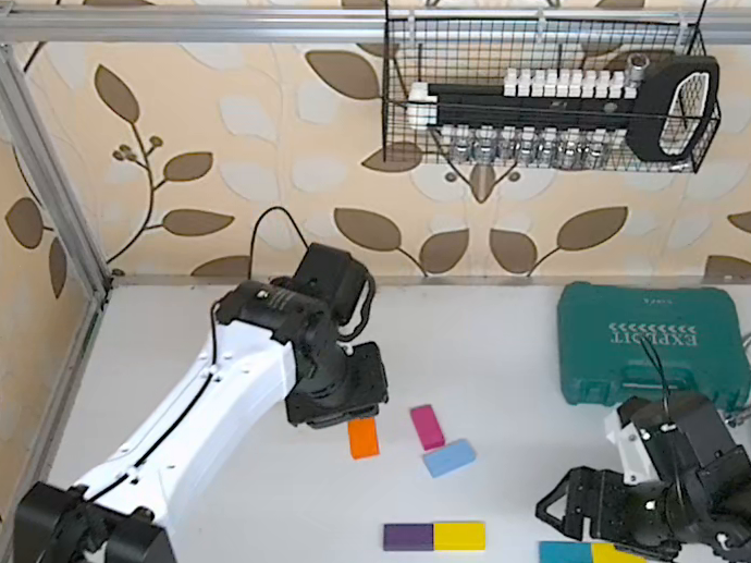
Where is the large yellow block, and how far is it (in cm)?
(463, 535), 94.6 cm
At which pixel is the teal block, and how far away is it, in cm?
(550, 555), 95.4 cm
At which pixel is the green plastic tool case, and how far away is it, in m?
(619, 344), 1.090 m
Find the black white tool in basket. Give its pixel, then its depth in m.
(666, 107), 0.852 m
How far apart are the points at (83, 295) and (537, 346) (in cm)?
71.4
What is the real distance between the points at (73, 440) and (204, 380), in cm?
61.6
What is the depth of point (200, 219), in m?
1.186
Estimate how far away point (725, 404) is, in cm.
104.8
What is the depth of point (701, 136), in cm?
88.0
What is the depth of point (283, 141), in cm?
108.2
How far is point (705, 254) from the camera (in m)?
1.225
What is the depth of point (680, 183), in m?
1.136
